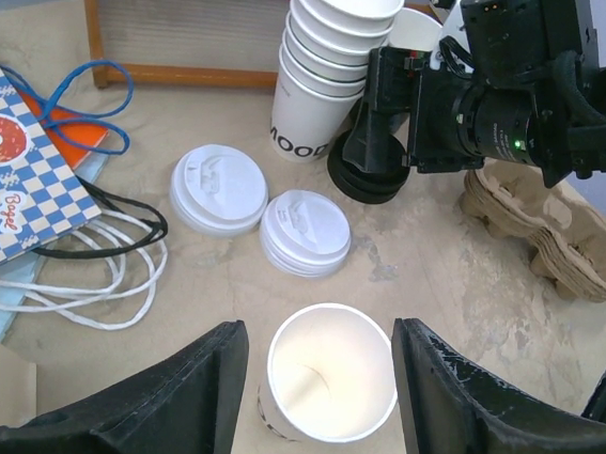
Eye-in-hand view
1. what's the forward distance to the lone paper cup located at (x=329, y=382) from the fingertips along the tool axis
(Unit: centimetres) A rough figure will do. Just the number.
10
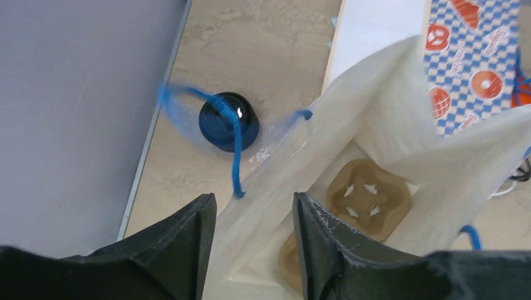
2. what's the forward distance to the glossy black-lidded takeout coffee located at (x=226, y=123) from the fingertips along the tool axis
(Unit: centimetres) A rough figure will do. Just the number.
23
